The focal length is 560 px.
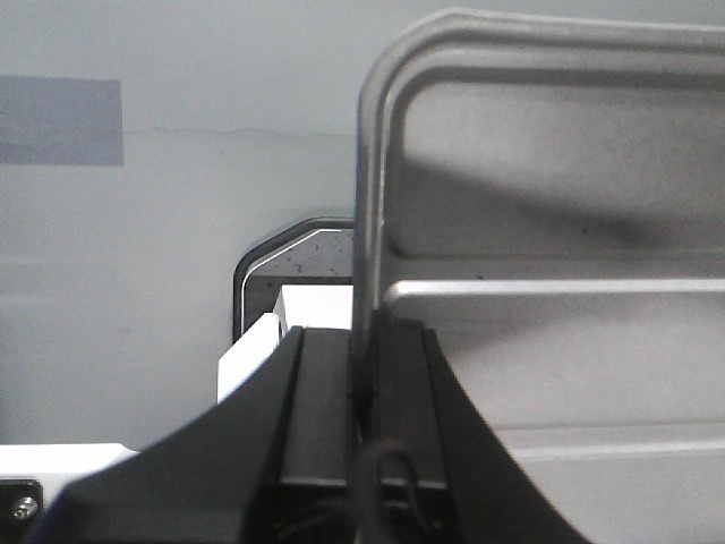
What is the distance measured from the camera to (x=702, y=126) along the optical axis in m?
0.150

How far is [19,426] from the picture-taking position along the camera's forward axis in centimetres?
114.9

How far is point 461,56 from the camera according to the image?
0.410ft

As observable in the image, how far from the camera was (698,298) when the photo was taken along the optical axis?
0.166m

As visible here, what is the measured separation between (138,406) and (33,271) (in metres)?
0.312

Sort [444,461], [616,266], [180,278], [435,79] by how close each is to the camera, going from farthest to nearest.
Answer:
[180,278]
[616,266]
[435,79]
[444,461]

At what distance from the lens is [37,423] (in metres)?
1.135

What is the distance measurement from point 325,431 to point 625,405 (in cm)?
12.0

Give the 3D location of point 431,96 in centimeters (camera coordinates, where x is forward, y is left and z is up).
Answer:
(13.0, -1.9, 3.5)

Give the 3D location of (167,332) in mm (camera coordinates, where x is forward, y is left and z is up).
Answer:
(961, 312, -147)

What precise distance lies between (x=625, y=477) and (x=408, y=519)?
13.8 centimetres

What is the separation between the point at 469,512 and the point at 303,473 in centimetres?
2.7

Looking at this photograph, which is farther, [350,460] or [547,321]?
[547,321]

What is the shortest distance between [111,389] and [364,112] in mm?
1061

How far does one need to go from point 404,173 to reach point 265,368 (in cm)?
5.9

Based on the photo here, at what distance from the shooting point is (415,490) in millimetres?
76

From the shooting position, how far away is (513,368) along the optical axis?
0.520ft

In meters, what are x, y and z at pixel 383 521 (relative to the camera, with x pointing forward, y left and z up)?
(0.074, -0.004, -0.036)

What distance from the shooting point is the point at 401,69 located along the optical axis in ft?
0.410

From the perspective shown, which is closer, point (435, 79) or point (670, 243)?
point (435, 79)

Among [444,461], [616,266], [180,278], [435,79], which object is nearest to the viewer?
[444,461]

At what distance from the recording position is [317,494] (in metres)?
0.083

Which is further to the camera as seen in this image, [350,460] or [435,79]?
[435,79]
